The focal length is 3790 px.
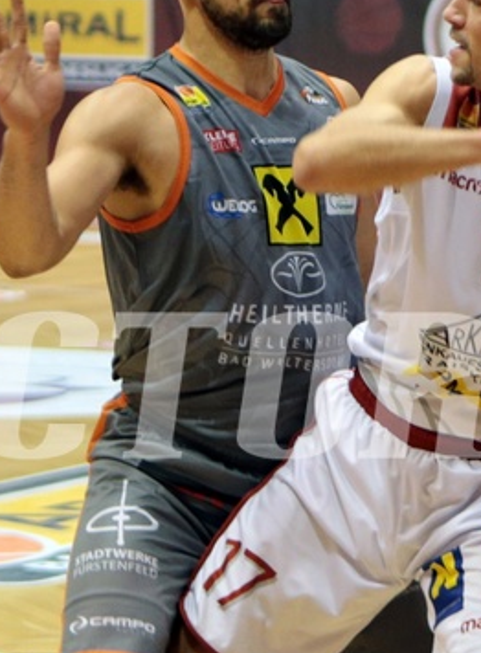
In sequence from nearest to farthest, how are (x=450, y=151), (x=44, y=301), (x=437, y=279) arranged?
(x=450, y=151) < (x=437, y=279) < (x=44, y=301)

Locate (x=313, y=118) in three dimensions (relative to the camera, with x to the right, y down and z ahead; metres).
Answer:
(0.14, -0.41, 7.38)

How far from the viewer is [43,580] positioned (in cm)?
1230

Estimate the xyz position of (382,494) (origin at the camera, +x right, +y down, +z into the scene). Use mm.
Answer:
(240, 284, 6395)

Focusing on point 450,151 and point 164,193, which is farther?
point 164,193

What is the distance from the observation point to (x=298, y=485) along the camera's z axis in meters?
6.53

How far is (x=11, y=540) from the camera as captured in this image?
43.8ft

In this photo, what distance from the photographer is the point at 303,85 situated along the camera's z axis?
754cm

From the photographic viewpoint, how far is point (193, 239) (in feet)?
22.6

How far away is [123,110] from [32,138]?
2.26 feet

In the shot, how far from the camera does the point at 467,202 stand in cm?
637

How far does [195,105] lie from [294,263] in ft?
1.15

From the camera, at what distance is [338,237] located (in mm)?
7264

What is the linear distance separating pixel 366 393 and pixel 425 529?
16.1 inches

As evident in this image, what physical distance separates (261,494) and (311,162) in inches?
34.8

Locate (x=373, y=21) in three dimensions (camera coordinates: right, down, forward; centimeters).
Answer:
(114, -262, 3257)

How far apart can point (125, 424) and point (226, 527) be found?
0.45 metres

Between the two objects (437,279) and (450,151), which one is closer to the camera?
(450,151)

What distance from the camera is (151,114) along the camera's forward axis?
22.7 feet

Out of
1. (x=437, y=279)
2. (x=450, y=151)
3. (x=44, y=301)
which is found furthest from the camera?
(x=44, y=301)

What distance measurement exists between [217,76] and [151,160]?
0.45 meters

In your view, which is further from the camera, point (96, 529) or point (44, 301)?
point (44, 301)

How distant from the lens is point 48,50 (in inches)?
258
